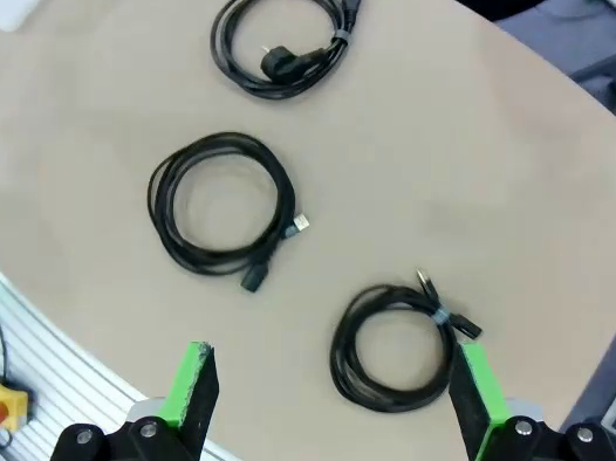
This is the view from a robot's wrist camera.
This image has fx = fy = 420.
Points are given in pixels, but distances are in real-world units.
Can you measure point x=138, y=164 to point x=595, y=305? around 562 mm
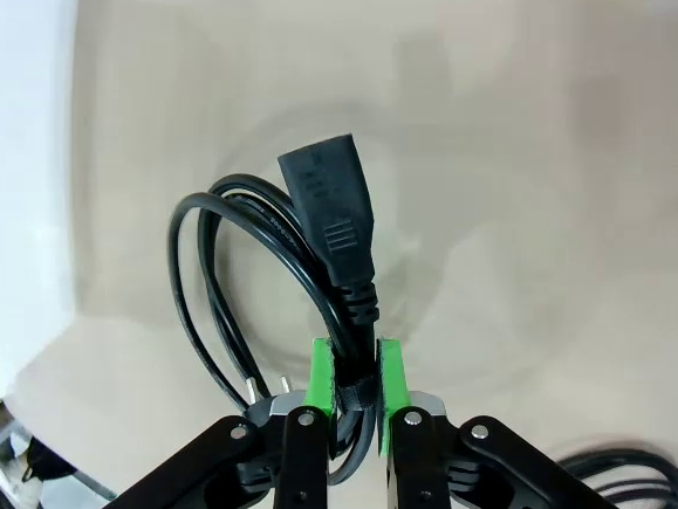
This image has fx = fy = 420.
Can you measure point x=450, y=332 to point x=150, y=434? around 303 mm
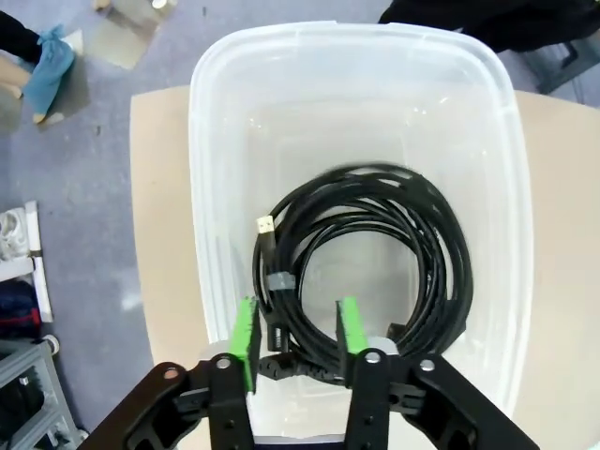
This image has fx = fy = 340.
Can you measure point x=50, y=87 to point x=190, y=41? around 618 mm
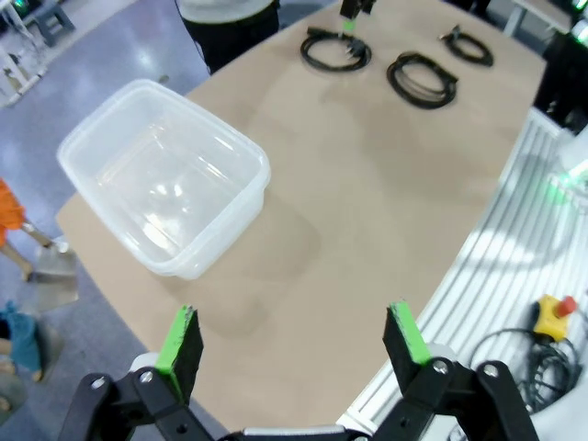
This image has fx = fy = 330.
Can you measure point x=124, y=82 to point x=34, y=265? around 1368 mm
